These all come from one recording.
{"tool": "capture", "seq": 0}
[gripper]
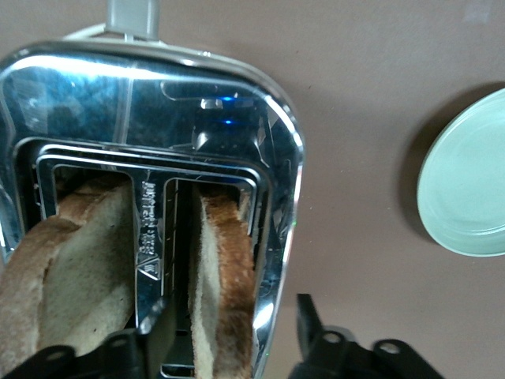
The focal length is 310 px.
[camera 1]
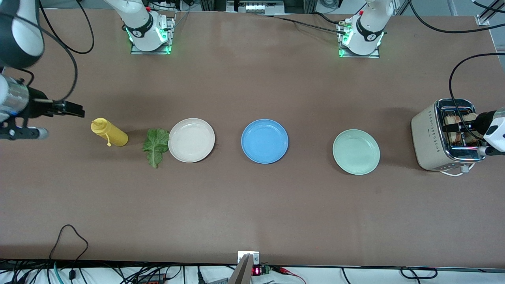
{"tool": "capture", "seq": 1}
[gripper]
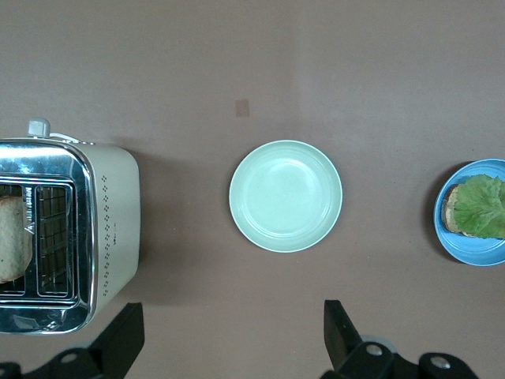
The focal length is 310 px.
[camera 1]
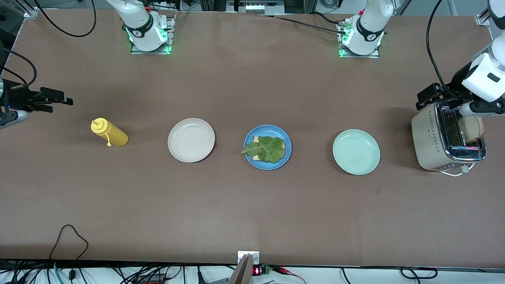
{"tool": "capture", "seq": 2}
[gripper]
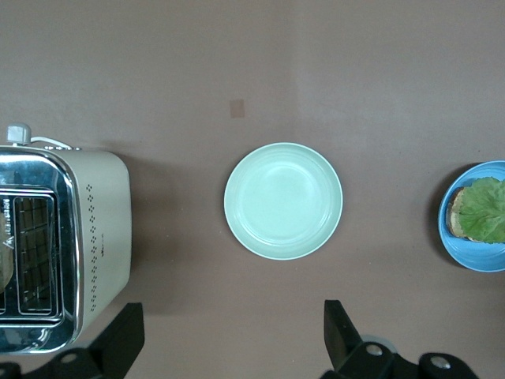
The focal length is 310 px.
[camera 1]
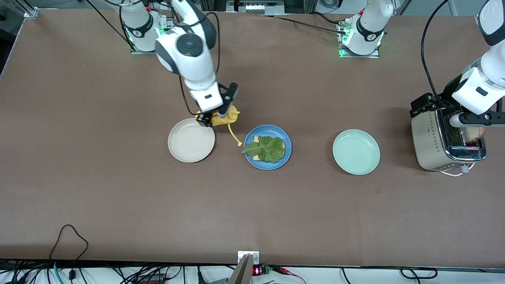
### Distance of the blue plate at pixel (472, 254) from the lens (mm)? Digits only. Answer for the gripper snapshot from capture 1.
569

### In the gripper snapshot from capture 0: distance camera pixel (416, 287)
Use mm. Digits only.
411

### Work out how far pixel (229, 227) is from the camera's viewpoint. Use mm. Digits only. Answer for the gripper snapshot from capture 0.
135

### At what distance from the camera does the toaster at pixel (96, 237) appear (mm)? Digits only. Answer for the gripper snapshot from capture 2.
392

